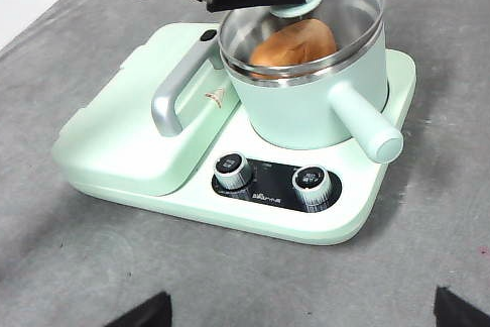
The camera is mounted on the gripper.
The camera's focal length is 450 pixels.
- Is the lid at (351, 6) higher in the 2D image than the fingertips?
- Yes
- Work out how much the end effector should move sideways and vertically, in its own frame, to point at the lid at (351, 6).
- Right: 0.048 metres; up: 0.084 metres
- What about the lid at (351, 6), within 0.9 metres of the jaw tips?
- Yes
